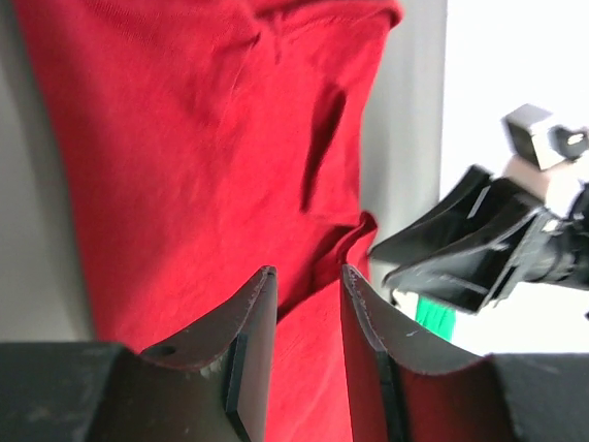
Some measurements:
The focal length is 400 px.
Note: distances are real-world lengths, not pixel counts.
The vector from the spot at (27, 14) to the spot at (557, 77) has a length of 0.646m.
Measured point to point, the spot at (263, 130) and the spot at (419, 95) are 0.347m apart.
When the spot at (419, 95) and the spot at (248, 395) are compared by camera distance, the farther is the spot at (419, 95).
